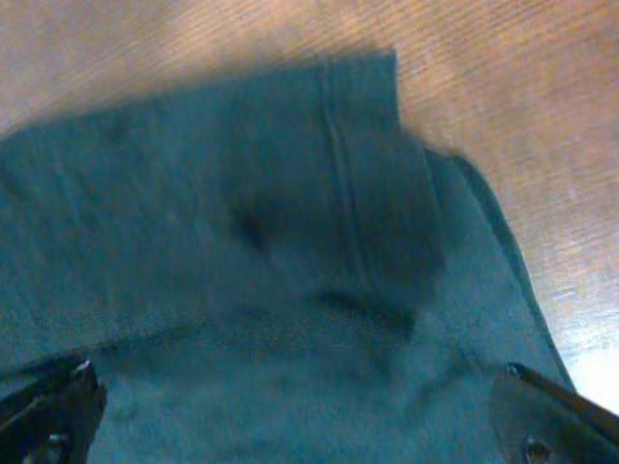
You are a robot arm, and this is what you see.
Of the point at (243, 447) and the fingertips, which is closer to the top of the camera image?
The fingertips are nearer the top of the camera image than the point at (243, 447).
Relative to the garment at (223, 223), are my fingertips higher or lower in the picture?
In the picture, the fingertips appear lower than the garment at (223, 223).
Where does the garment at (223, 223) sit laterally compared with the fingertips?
Looks like 1.0 inches left.
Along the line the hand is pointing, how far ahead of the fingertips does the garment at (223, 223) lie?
Estimated 2.3 inches.
